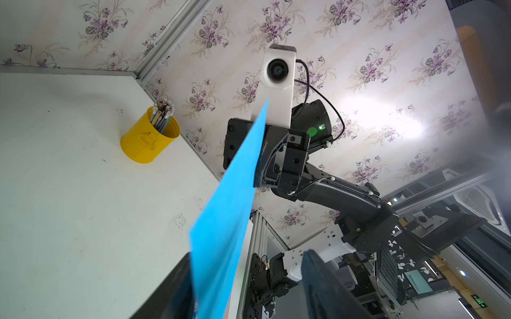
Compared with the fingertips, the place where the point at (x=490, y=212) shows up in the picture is higher.
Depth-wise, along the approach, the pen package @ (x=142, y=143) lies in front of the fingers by 34.2cm.
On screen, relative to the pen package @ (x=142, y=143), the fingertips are lower.
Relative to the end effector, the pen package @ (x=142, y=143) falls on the left.
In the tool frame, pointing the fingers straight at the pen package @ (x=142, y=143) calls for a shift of 26.7cm left and 8.1cm down.
